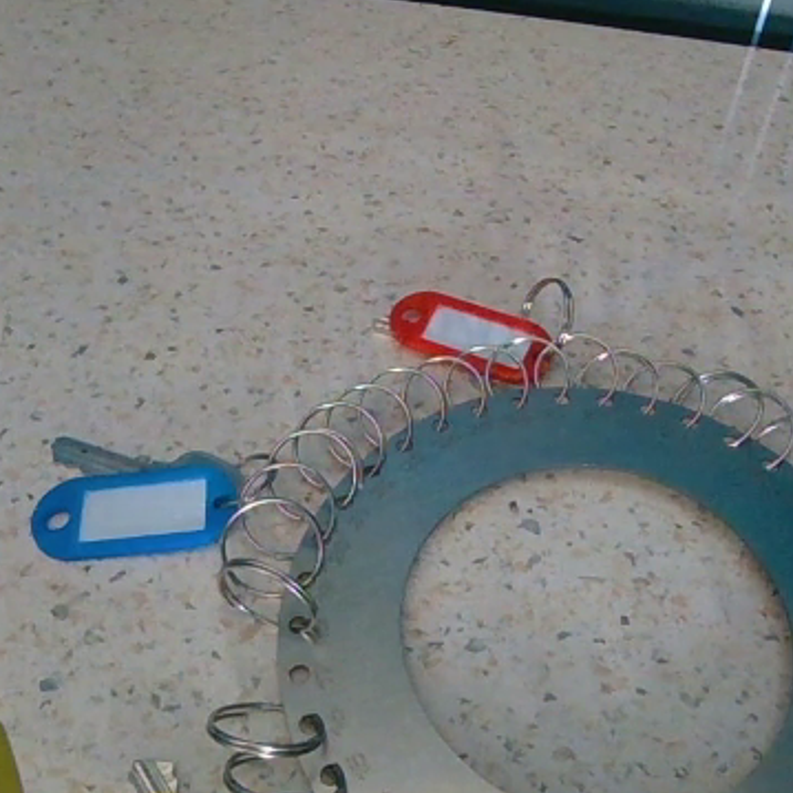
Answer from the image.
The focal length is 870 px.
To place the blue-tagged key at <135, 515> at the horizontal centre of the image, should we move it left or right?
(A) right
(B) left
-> A
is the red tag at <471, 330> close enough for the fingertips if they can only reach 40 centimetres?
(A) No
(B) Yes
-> B
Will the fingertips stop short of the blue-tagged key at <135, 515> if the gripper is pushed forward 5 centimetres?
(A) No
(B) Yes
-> B
